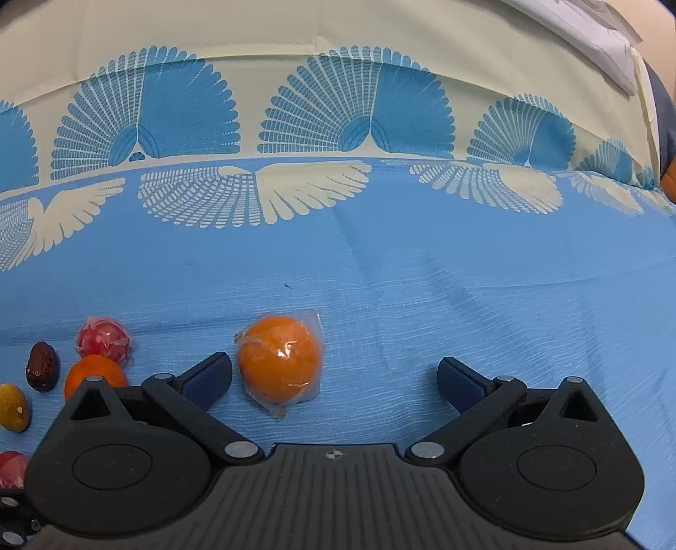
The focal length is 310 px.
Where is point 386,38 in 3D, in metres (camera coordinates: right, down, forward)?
(0.067, -0.326, 0.323)

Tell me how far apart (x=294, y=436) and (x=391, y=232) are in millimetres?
176

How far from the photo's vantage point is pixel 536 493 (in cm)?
3.8

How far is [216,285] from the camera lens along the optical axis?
19.3 cm

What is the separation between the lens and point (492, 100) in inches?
15.23

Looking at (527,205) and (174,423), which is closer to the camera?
(174,423)

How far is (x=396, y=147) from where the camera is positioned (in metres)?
0.402

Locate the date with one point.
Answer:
[42, 365]

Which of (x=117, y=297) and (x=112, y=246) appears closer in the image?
(x=117, y=297)

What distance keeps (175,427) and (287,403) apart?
0.211ft

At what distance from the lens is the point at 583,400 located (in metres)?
0.068

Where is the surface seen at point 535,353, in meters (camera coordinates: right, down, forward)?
(0.114, 0.040, 0.153)

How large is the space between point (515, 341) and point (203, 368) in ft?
0.533

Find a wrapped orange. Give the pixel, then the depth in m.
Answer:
[280, 360], 0.121 m

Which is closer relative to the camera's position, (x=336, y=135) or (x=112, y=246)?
(x=112, y=246)

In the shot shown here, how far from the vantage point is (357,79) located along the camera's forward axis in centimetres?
34.6

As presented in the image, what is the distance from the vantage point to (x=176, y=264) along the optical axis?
0.686 feet

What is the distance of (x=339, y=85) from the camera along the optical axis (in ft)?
1.135

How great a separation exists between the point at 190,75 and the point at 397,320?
14.54 inches
